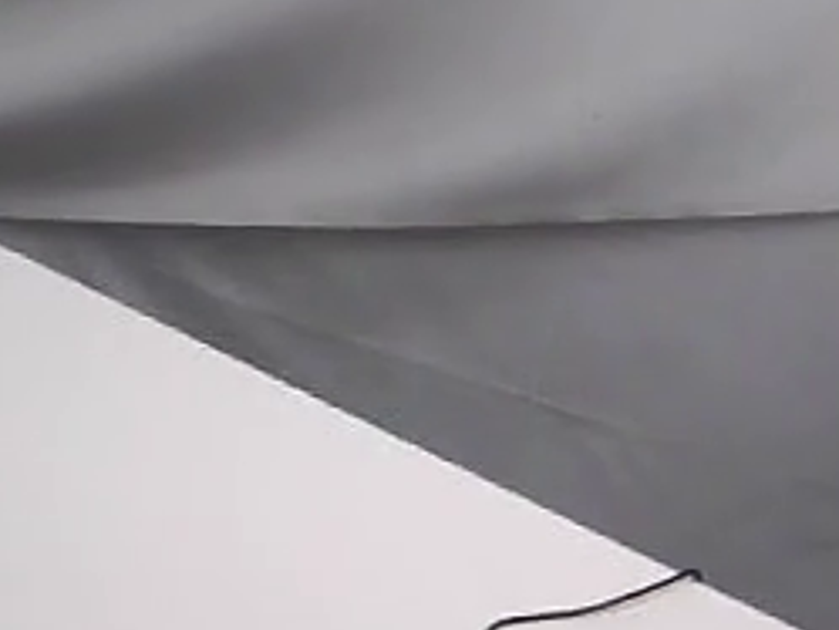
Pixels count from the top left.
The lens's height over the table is 31.8 centimeters.
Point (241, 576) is 0.0 centimeters above the table.
